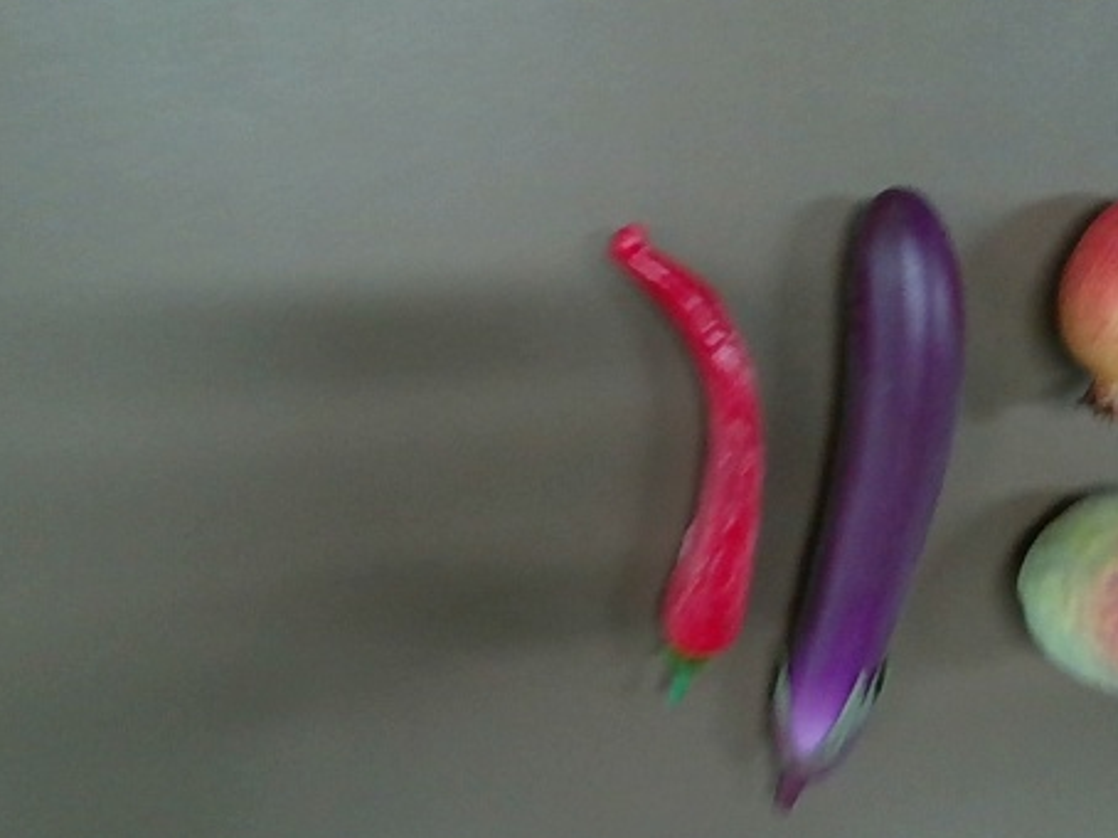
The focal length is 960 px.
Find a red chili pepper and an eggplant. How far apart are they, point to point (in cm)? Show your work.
Red chili pepper: pixel (710, 577), depth ~ 34.8 cm
Eggplant: pixel (902, 373), depth ~ 32.9 cm
Difference across the image ~ 9.6 cm
Depth difference = 34.8 - 32.9 = 1.9 cm
Distance = sqrt(difference across the image**2 + depth difference**2) = sqrt(9.6**2 + 1.9**2) = 9.8 cm
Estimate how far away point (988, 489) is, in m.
0.397
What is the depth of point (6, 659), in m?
0.335
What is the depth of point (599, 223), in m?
0.326
